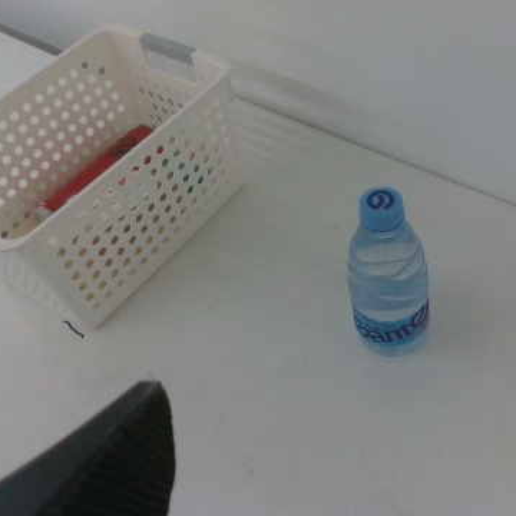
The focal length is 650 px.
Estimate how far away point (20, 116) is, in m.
0.632
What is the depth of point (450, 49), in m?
0.569
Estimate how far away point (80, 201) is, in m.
0.510
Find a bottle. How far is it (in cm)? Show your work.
Pixel: (389, 277)
Edge pixels: (349, 271), (427, 271)
Size in pixels = 427 − 349 = 78 px
Actual size ≈ 5.9 cm
Distance = focal length × actual size ÷ size in pixels = 650 × 5.9 ÷ 78 = 49.2 cm
